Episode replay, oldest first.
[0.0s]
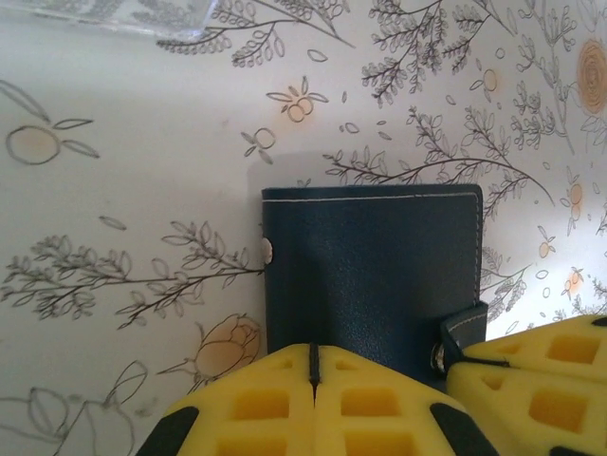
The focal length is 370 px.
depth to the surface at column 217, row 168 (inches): 3.7
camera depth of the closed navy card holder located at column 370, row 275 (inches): 4.0
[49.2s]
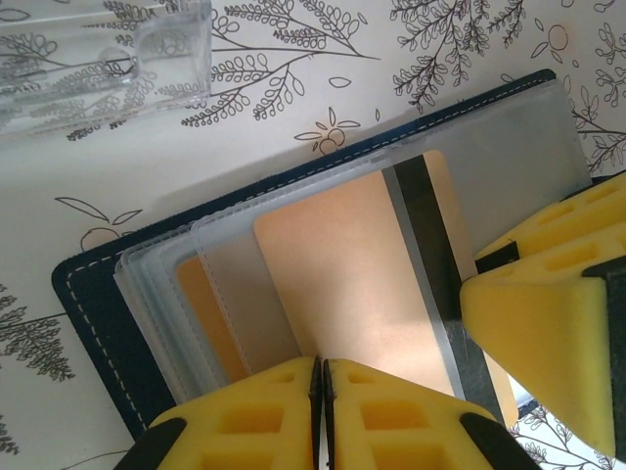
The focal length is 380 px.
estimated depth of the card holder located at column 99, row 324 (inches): 3.5
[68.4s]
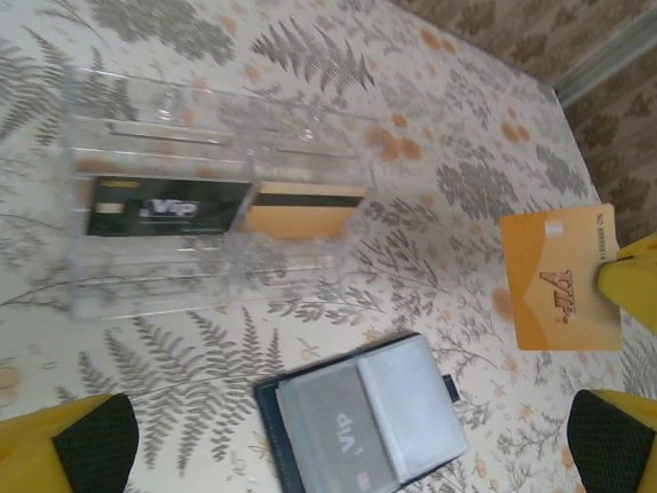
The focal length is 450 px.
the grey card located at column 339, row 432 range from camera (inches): 12.1
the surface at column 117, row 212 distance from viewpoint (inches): 9.8
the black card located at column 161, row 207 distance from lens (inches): 10.3
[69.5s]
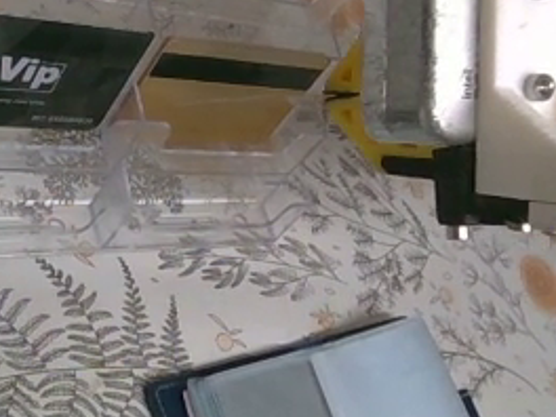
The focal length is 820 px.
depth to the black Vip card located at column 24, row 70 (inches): 11.0
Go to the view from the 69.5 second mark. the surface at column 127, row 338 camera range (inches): 12.7
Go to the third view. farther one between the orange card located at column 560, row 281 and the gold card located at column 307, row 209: gold card
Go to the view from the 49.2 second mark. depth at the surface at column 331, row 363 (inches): 3.4
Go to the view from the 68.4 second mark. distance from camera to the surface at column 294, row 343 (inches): 13.0
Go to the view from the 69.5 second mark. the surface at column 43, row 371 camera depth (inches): 11.6
